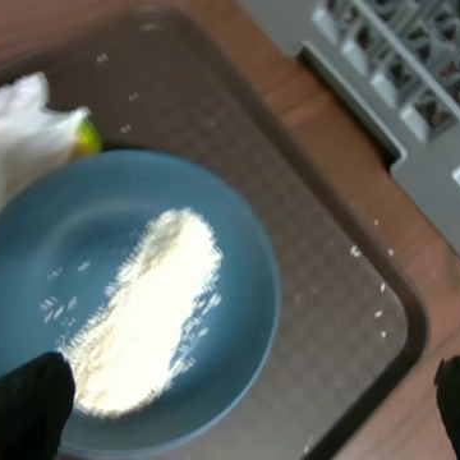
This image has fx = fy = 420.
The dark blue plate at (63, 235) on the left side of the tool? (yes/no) yes
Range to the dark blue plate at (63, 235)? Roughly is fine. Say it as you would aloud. thirty-one centimetres
